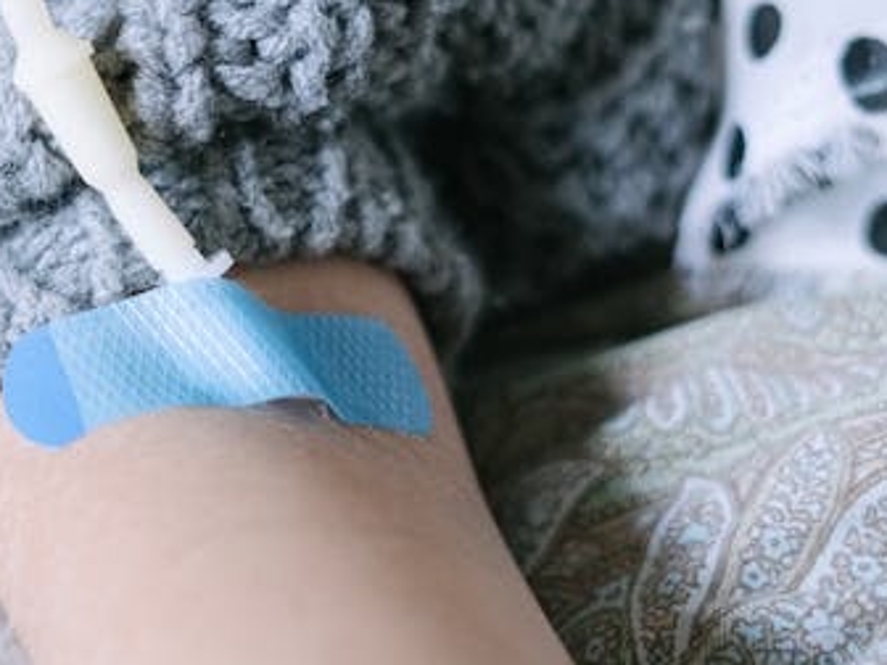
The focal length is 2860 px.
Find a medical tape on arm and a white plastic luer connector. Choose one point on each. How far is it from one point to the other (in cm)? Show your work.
Medical tape on arm: at (207, 362), depth: about 38.9 cm
White plastic luer connector: at (91, 125), depth: about 39.4 cm
Offset in the image plane: about 3.6 cm
Depth offset = 39.4 - 38.9 = 0.5 cm
Straight-line distance = sqrt(offset in the image plane^2 + depth offset^2) = sqrt(3.6^2 + 0.5^2) = 3.6 cm
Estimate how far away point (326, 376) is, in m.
0.40
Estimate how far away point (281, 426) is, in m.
0.39
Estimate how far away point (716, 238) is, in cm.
46.4
